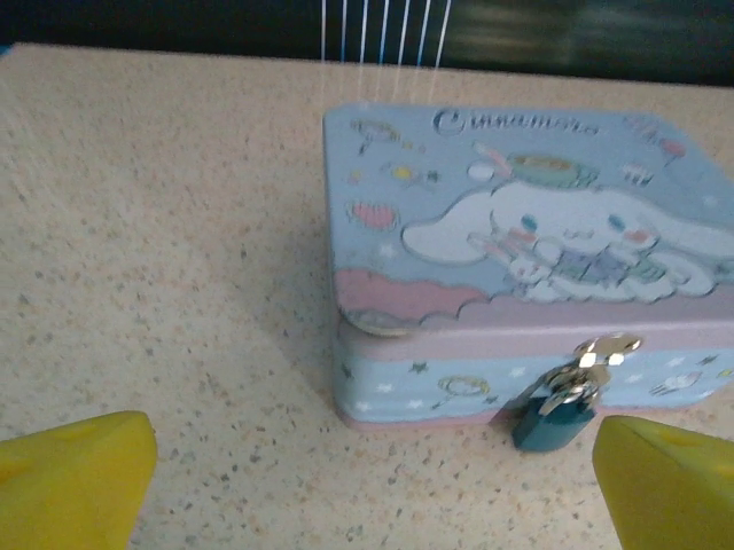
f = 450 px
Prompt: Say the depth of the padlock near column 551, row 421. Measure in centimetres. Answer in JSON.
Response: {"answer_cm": 16.5}

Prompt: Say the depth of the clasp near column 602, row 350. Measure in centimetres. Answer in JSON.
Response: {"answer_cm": 14.2}

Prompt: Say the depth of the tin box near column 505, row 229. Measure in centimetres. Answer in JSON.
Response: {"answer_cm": 15.8}

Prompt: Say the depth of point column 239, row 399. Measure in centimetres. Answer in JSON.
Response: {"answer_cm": 18.7}

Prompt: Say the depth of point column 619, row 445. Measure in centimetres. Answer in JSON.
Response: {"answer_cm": 8.5}

